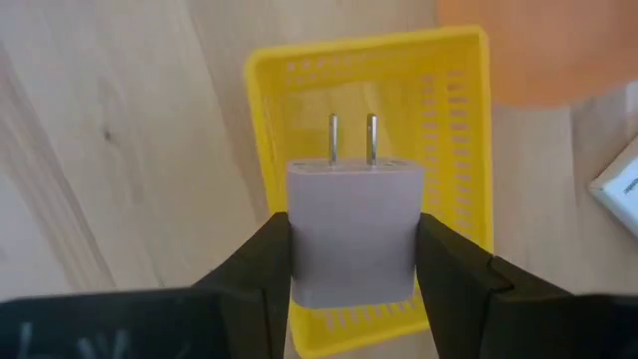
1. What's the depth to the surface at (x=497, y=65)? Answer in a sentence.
The camera is 8.4 inches from the surface at (x=497, y=65).
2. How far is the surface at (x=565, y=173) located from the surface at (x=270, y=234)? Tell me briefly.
About 10.0 inches.
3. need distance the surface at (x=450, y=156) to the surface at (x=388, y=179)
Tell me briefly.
About 4.4 inches.
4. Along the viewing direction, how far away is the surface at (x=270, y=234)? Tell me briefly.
3.3 inches.
